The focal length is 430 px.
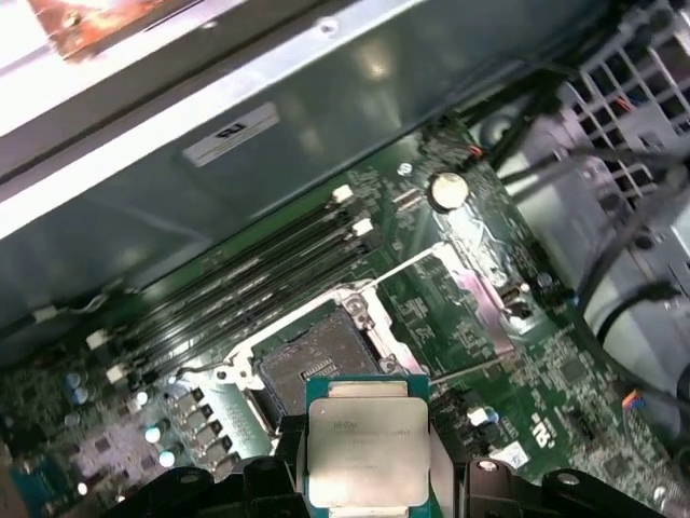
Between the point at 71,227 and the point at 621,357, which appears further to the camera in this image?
the point at 621,357

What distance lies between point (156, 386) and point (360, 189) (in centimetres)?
15.7

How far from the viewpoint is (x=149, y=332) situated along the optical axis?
23.1 centimetres

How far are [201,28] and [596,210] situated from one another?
251mm

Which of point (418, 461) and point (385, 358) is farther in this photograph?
point (385, 358)

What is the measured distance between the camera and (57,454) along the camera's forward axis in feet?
0.75

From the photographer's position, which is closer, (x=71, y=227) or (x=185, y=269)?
(x=71, y=227)

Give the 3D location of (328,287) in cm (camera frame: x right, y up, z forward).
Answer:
(-0.8, -1.3, 23.7)

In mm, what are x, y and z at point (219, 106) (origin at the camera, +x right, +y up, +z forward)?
(-27, 34, 92)

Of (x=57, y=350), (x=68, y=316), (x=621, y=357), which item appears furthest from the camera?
(x=621, y=357)

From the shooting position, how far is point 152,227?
165mm

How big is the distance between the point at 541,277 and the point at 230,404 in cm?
18.7

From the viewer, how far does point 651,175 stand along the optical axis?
22.6 cm

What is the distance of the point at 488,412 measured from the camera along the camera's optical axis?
0.23m

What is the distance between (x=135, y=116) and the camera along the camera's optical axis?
0.09 meters

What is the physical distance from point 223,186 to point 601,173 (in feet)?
0.73

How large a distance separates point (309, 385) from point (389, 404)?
0.095 ft

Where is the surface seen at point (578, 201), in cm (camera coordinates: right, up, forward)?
(14.4, 3.8, 26.0)

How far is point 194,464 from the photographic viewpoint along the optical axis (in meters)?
0.23

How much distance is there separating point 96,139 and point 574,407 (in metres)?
0.26

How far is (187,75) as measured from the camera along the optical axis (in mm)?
91

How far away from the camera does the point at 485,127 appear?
0.26m

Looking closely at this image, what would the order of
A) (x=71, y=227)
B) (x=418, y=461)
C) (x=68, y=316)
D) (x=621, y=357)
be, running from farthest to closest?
(x=621, y=357)
(x=68, y=316)
(x=418, y=461)
(x=71, y=227)
